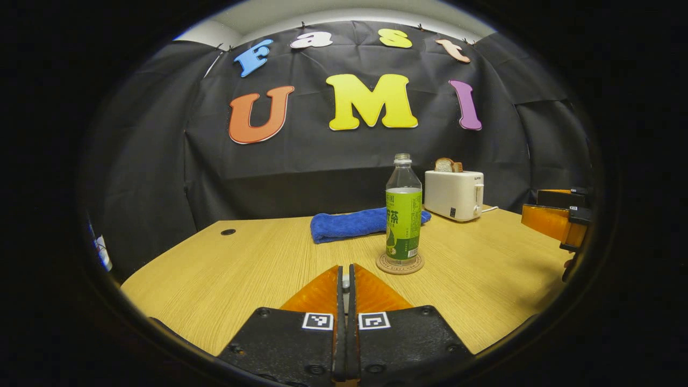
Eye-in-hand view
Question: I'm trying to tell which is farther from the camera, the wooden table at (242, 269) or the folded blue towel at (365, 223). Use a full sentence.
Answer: Of the wooden table at (242, 269) and the folded blue towel at (365, 223), the camera is farther from the folded blue towel.

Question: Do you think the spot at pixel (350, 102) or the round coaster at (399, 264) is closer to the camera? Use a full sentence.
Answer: Between the round coaster at (399, 264) and the spot at pixel (350, 102), the nearer to the camera turns out to be the round coaster at (399, 264).

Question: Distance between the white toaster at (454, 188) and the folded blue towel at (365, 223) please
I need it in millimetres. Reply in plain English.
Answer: Straight-line distance, the white toaster at (454, 188) to the folded blue towel at (365, 223): 274 millimetres.

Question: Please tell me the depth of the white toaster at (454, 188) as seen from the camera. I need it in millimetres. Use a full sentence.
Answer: The estimated depth of the white toaster at (454, 188) from the camera is 408 millimetres.

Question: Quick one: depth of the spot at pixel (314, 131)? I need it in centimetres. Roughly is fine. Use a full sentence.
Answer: The camera is separated from the spot at pixel (314, 131) by 59 centimetres.

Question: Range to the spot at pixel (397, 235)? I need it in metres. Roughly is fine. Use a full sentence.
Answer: From the lens, the spot at pixel (397, 235) is about 0.25 metres away.

